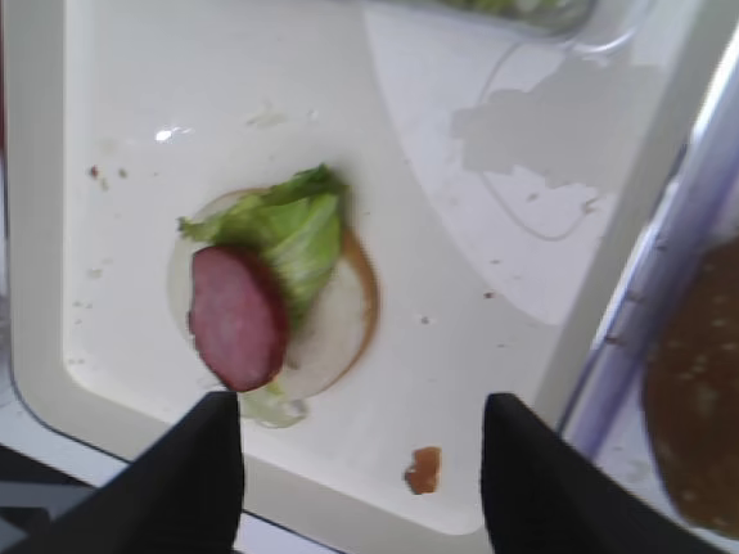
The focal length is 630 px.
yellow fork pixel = not in view
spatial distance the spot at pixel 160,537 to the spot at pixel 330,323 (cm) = 17.9
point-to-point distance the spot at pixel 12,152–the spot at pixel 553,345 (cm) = 23.5
